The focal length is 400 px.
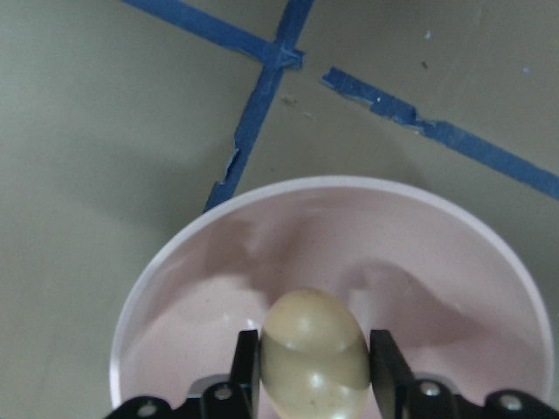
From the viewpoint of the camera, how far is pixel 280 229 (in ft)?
0.590

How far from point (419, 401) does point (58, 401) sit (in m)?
0.194

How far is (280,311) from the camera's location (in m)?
0.154

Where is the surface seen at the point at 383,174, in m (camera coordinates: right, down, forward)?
(0.046, -0.016, 0.187)

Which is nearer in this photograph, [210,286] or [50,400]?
[210,286]

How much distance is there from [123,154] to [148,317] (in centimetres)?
7.8

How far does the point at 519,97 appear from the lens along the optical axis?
180 millimetres

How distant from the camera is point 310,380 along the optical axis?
13.9cm

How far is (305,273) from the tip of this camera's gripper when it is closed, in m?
0.041

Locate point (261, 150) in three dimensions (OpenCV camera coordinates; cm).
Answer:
(-1.0, -2.7, 18.4)

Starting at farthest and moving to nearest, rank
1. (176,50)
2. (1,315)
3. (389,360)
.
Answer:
(1,315), (176,50), (389,360)

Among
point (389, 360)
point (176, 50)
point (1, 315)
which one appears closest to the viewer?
point (389, 360)

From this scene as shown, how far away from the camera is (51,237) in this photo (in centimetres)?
19.2

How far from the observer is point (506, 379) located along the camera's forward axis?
15.5 centimetres

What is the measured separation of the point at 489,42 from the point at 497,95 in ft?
0.076

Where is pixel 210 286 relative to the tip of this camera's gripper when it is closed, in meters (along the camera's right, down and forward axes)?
(-0.044, -0.024, 0.019)

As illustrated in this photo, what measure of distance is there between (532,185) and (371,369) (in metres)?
0.117

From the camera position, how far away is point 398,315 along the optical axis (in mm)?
192

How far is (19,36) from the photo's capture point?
0.560ft

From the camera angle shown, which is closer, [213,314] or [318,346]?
[318,346]

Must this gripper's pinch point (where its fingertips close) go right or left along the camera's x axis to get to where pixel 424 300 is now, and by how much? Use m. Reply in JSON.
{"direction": "right", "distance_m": 0.053}

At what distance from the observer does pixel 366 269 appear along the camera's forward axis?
7.46 inches

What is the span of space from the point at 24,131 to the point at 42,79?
0.081ft

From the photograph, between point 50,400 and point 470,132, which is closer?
point 470,132

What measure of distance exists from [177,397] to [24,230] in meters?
0.107

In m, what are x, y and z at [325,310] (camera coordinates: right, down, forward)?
(0.016, 0.038, 0.151)

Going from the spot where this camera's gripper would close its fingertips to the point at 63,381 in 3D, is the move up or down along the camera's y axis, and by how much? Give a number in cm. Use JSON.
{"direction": "down", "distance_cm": 3.2}
